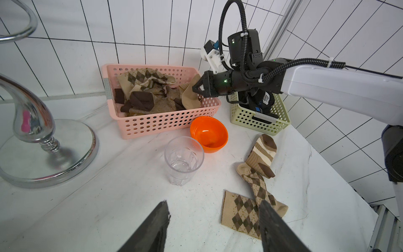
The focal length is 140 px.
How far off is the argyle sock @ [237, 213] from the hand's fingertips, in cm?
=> 29.1 cm
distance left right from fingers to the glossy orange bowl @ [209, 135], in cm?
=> right by 0.5 cm
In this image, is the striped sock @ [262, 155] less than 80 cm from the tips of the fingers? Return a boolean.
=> true
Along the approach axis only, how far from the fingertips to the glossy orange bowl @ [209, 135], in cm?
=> 31.8 cm
